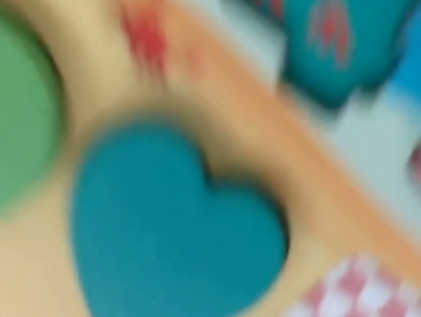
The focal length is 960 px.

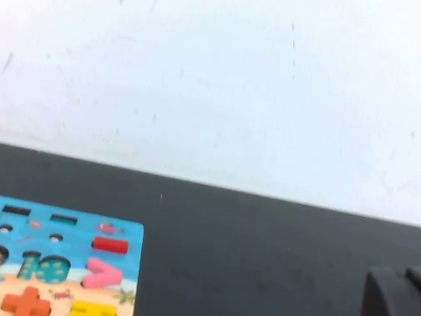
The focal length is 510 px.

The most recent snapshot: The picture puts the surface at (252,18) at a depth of 60.5 cm.
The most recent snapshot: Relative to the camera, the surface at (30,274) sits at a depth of 40.3 cm.
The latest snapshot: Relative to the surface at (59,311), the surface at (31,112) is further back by 24.8 cm.
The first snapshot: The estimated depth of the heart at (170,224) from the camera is 16.4 cm.
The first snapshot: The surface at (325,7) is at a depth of 15.4 cm.
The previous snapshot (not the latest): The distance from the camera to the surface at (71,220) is 16.6 cm.
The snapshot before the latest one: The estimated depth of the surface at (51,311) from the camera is 17.5 cm.
